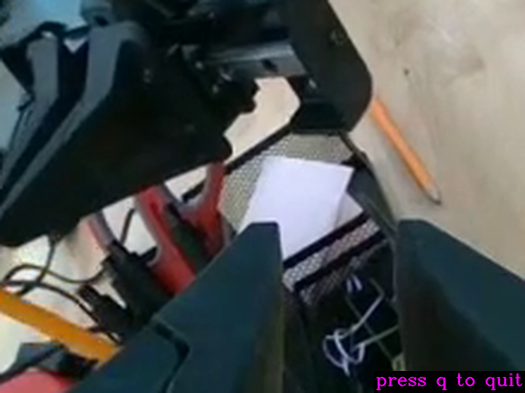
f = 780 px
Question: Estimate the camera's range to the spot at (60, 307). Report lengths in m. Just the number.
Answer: 0.566

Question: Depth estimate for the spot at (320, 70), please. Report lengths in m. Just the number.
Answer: 0.231

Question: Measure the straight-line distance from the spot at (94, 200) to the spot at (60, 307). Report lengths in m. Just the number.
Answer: 0.321

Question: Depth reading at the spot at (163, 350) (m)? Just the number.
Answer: 0.070

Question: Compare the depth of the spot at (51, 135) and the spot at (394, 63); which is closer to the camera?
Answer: spot at (51, 135)

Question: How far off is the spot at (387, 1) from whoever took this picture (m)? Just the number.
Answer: 0.571

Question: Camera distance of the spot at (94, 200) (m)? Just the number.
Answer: 0.267

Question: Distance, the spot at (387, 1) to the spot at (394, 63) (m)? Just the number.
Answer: 0.079

